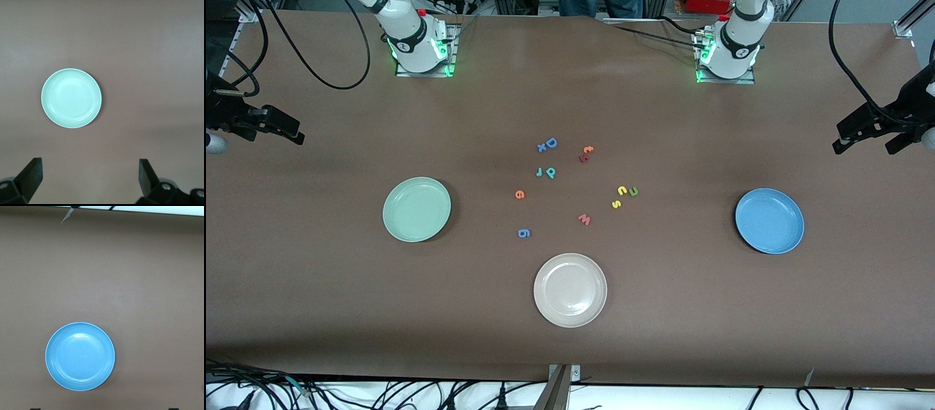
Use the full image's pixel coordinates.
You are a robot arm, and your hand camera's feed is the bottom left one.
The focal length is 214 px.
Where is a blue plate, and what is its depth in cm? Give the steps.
Position in the image: (80, 356)
Edges: (45, 356), (115, 356)
Size in pixels = 115 - 45 = 70 px
Actual size ≈ 20.0 cm
Depth = focal length · actual size / size in pixels = 214 · 20.0 / 70 = 61.1 cm
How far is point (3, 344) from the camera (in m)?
0.621
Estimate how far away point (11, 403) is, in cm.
62.4
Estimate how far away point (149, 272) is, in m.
0.641
